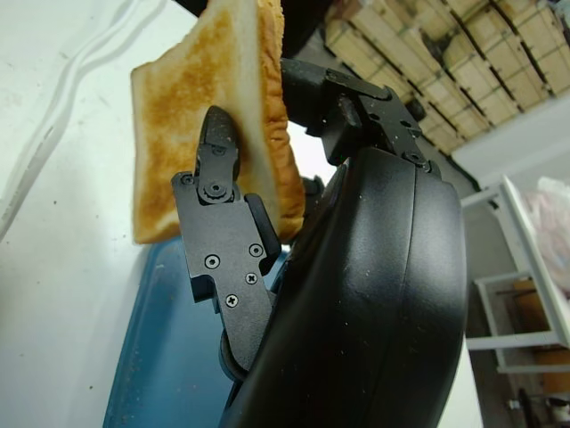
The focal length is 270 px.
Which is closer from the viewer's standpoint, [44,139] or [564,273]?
[44,139]

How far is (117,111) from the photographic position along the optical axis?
0.242 meters

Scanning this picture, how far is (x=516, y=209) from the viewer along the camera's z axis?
1.344m

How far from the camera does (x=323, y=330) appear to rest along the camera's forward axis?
53 millimetres

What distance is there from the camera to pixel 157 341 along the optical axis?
18.5 centimetres

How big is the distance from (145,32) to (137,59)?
0.048 meters

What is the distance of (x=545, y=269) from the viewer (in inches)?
44.24

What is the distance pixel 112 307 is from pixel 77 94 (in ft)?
0.592

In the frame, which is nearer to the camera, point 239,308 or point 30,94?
point 239,308

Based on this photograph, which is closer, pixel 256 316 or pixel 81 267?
pixel 256 316

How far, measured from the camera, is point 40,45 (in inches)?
8.82

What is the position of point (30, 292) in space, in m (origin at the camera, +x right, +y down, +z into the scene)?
(-0.148, 0.050, 0.158)

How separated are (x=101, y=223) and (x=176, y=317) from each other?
0.090m

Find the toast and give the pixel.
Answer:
(174, 120)

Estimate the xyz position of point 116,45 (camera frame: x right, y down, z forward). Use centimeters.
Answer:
(-16.3, -16.7, 27.0)

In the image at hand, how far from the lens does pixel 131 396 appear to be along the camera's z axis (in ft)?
0.539

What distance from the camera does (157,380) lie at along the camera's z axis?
0.577 feet

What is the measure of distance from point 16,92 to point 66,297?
0.162 metres
